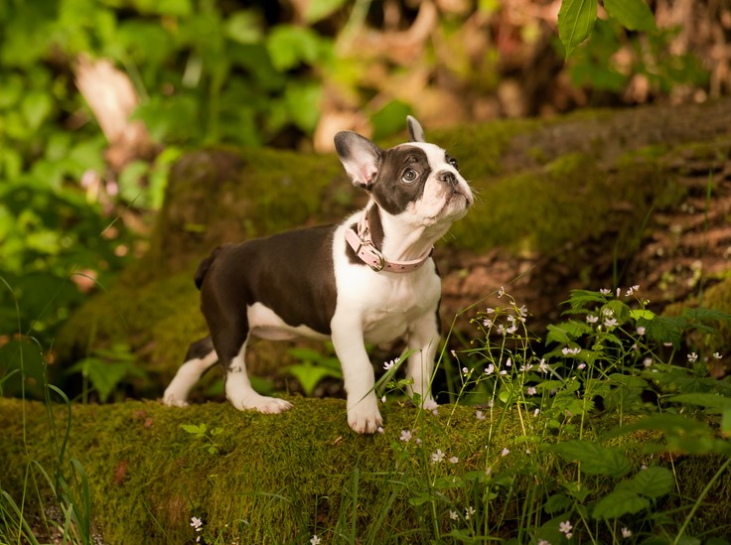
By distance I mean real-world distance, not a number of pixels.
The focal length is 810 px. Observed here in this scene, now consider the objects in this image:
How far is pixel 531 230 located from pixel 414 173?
1965mm

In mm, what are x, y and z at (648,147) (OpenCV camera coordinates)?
(1921, -851, 5512)

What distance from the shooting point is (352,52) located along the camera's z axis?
946cm

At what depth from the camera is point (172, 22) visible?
9383 mm

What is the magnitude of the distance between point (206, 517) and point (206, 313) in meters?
0.96

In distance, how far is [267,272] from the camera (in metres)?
3.67

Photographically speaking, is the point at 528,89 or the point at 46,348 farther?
the point at 528,89

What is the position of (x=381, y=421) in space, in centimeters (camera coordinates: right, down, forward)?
(7, 60, 328)

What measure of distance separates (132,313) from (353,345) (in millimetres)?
2666

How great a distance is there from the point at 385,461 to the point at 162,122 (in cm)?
580

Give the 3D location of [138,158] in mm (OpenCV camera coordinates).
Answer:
(-2546, -1281, 9094)

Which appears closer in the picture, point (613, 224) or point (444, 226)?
point (444, 226)

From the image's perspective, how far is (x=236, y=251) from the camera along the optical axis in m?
3.81

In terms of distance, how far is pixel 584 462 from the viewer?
2.57 m

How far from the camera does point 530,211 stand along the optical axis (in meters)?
5.09

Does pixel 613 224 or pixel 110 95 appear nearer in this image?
pixel 613 224

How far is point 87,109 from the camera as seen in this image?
31.4 feet

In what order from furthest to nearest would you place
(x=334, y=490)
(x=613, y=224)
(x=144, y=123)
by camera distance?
1. (x=144, y=123)
2. (x=613, y=224)
3. (x=334, y=490)

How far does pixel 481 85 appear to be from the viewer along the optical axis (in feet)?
28.9

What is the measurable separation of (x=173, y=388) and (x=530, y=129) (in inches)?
136

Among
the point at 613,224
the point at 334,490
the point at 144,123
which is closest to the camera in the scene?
the point at 334,490

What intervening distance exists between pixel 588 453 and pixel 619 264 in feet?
8.92

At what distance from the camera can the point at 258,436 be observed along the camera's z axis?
131 inches
